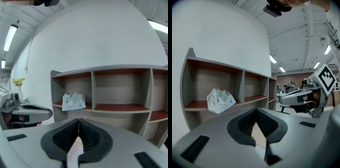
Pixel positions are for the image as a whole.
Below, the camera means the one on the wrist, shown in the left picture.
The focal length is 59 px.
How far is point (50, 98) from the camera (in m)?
0.626
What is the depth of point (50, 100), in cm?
63.3
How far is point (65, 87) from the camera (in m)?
0.519
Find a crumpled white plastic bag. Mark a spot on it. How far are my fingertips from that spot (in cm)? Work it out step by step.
Where the fingertips would meet: at (76, 118), depth ≈ 10.7 cm
Crumpled white plastic bag: at (73, 101), depth ≈ 34.1 cm
Forward = object depth - fingertip depth = 34.1 - 10.7 = 23.4 cm
Right of the fingertips ≈ -3.6 cm
Down from the fingertips ≈ 1.4 cm
Straight-line distance = √(forward² + right² + down²) = √(23.4² + (-3.6)² + 1.4²) = 23.7 cm
